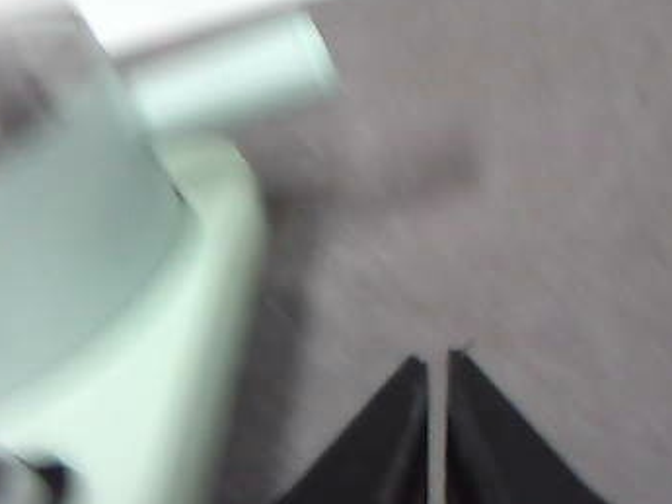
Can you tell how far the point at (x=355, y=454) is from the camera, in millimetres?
I'd estimate 95 millimetres.
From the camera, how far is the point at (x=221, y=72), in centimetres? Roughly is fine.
Approximately 35 centimetres.
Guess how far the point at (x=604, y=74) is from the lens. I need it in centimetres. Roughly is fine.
It's 49 centimetres away.
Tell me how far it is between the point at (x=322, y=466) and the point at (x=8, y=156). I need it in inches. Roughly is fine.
9 inches
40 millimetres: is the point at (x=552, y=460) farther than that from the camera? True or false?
true
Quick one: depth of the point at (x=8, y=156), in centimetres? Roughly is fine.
The depth is 30 centimetres.
